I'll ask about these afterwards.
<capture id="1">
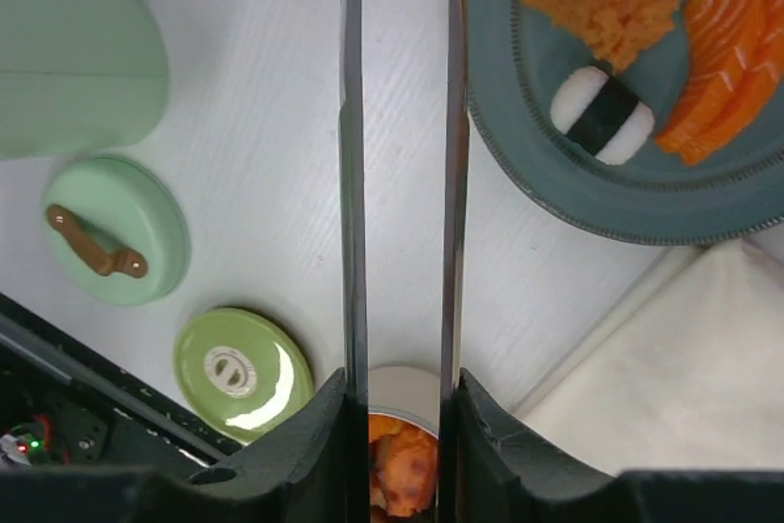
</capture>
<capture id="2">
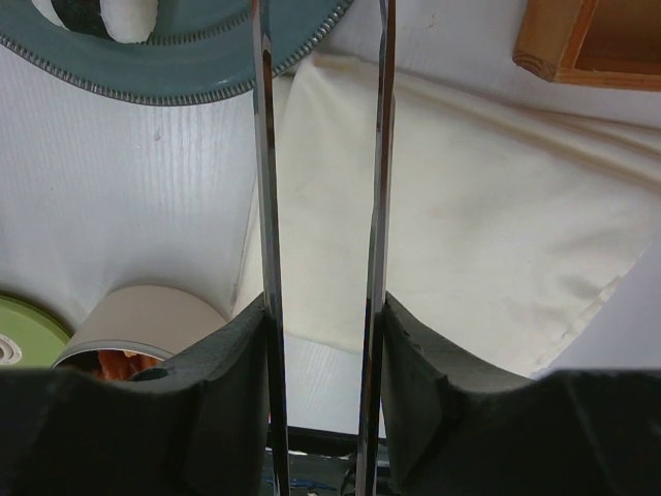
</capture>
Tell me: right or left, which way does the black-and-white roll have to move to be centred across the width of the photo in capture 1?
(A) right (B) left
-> (B)
